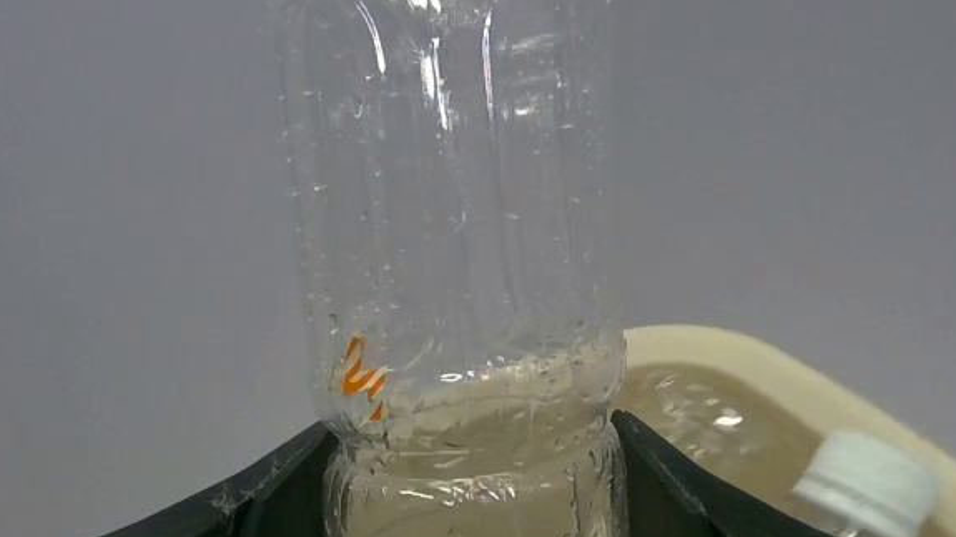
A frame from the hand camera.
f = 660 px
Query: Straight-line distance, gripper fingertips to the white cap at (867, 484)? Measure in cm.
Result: approx 11 cm
